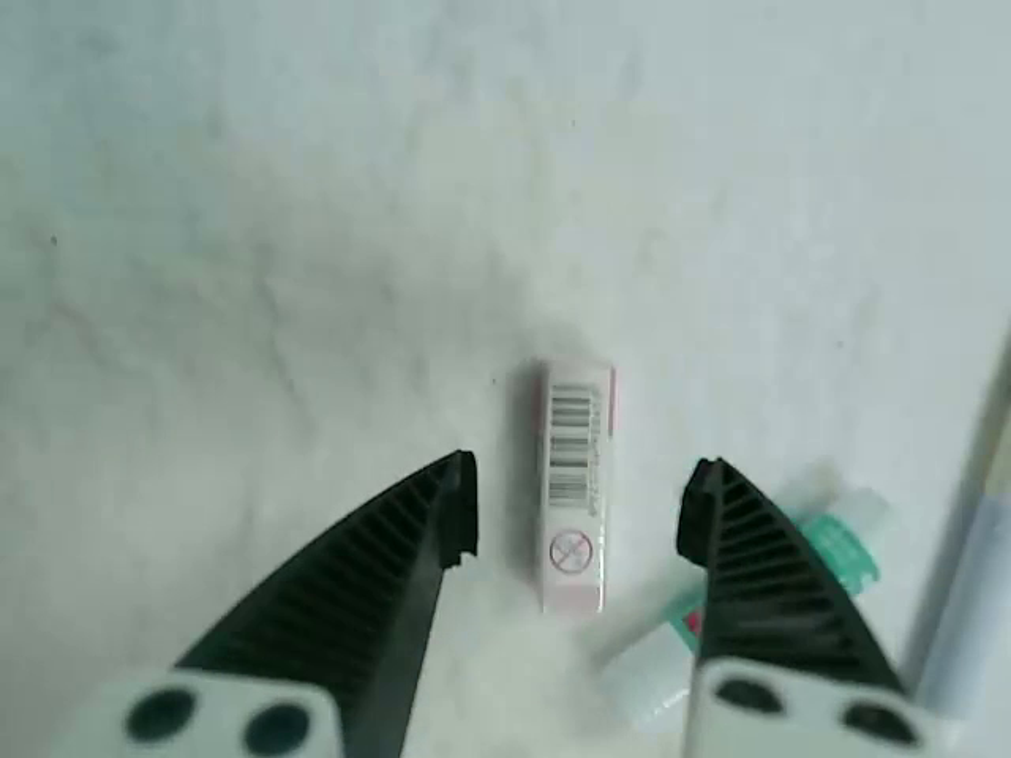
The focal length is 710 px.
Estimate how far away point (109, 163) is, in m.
0.17
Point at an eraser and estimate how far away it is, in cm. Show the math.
Pixel: (577, 398)
Opposite edges: (571, 610), (579, 360)
Size in the image = sqrt((579 - 571)^2 + (610 - 360)^2) = 250 px
Physical size ≈ 6.2 cm
Distance = focal length * physical size / size in the image = 710 * 6.2 / 250 = 17.6 cm
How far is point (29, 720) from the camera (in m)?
0.18
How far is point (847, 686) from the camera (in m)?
0.08
